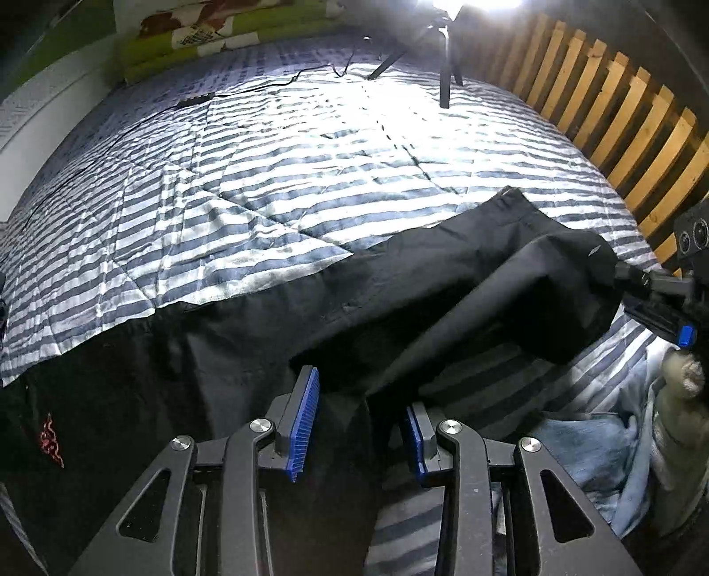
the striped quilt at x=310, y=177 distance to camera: 8.9 in
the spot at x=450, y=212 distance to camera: 8.6 in
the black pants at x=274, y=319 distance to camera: 5.9 in
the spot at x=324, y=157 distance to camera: 9.5 in
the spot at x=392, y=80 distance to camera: 14.2 in
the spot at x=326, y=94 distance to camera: 12.5 in
